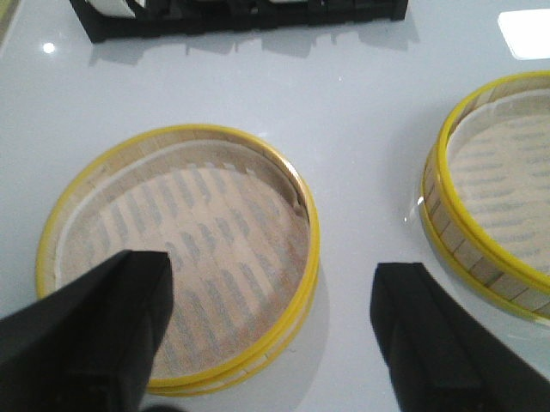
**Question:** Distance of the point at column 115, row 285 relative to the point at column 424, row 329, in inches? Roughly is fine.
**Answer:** 3 in.

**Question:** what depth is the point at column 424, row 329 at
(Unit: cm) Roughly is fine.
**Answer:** 8 cm.

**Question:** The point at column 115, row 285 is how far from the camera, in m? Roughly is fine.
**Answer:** 0.10 m.

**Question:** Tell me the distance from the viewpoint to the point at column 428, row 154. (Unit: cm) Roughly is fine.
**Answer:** 42 cm.

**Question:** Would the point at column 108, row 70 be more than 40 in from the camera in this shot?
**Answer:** Nope.

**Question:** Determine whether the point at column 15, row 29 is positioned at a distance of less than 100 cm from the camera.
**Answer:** Yep.

